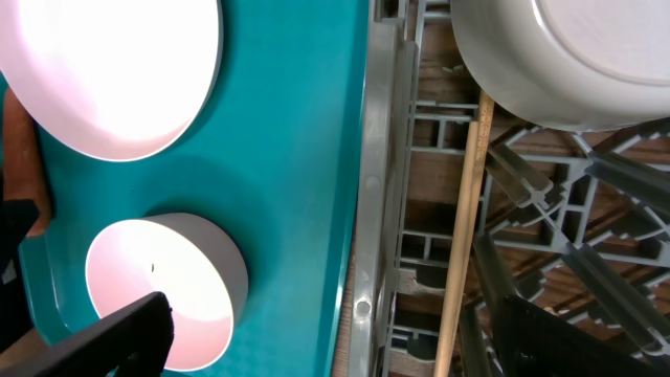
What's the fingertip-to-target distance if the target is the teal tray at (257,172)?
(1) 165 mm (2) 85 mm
1

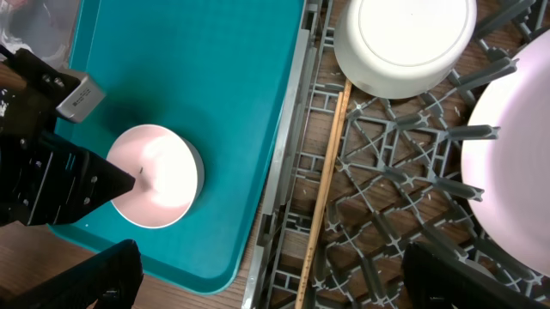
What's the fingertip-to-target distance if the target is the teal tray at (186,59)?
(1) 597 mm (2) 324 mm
2

